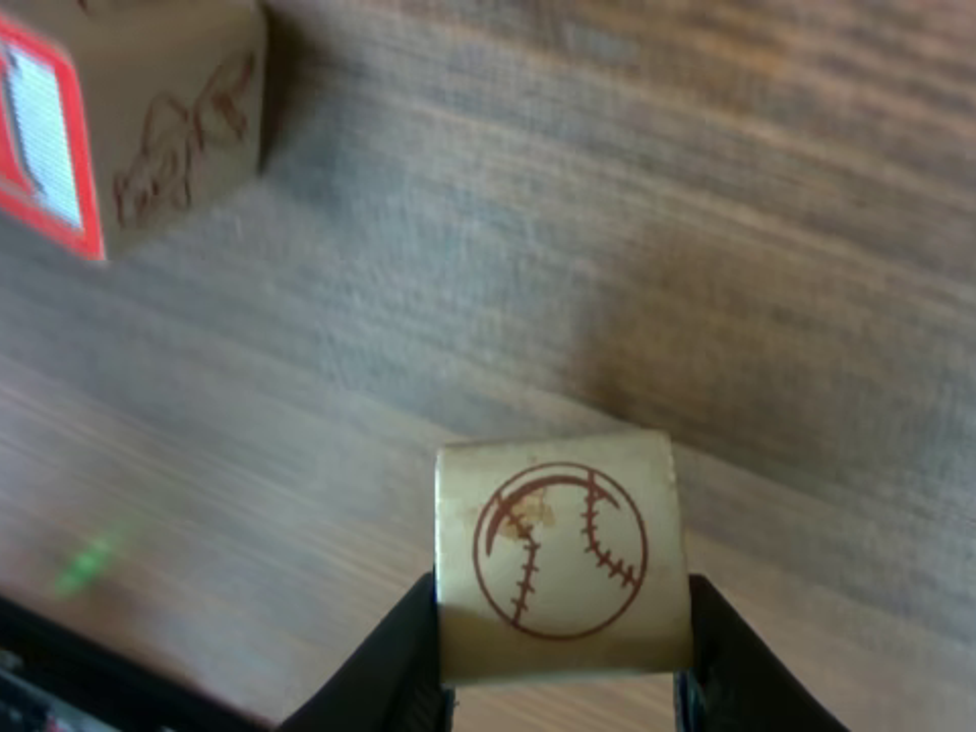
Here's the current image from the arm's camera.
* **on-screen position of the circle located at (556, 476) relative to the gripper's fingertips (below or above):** above
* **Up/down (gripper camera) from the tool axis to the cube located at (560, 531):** up
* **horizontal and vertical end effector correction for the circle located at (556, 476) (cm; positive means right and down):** -0.1, -2.3
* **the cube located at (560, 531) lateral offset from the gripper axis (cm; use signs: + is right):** -0.1
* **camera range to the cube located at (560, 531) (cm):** 8.3
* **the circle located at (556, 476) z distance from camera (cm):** 8.5
